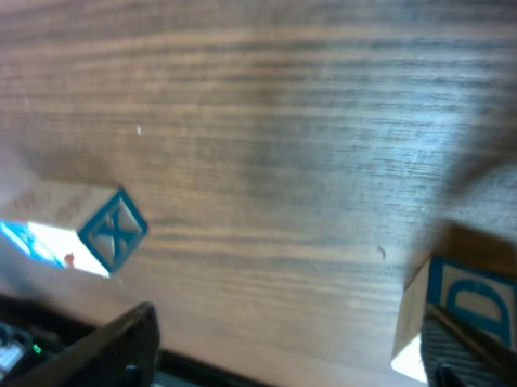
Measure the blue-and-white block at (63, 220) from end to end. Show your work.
True size ≈ 6.4 cm
Edge pixels: (5, 208), (142, 238)
Apparent size = √((142 − 5)² + (238 − 208)²) = 140 px
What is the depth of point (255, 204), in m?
0.13
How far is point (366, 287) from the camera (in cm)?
14.6
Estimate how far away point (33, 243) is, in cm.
16.5
